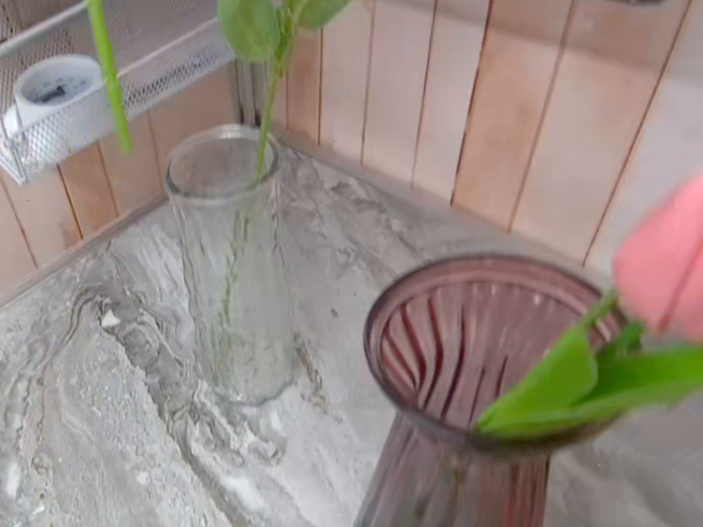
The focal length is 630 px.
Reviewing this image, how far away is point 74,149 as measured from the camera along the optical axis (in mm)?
557

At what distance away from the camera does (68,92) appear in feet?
1.808

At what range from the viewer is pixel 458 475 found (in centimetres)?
29.3

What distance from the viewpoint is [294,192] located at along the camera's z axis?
736 millimetres

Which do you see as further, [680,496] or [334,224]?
[334,224]

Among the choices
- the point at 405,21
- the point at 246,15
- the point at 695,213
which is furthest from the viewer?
the point at 405,21

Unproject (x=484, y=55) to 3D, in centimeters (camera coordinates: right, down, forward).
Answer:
(10.5, -16.8, 65.8)

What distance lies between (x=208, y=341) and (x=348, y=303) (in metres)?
0.166

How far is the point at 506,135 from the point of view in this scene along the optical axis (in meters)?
0.678

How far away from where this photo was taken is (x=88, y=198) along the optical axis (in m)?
0.702

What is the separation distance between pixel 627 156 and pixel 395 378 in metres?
0.405

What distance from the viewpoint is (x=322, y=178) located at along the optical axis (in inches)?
29.63

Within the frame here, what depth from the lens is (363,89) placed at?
2.486 ft

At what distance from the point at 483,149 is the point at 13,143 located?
17.67 inches

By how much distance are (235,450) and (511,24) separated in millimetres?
412

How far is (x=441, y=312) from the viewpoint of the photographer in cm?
31.0

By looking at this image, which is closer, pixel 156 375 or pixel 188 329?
pixel 156 375

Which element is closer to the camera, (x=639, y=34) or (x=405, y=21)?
(x=639, y=34)

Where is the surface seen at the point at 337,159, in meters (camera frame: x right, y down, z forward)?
(-0.025, -0.109, 0.776)

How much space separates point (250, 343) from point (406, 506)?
194 mm

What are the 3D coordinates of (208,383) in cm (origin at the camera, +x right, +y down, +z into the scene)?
(-12.6, 9.7, 53.8)

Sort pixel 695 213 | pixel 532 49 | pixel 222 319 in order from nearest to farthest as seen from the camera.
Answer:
pixel 695 213 → pixel 222 319 → pixel 532 49

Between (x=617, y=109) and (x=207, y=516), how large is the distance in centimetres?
44.6
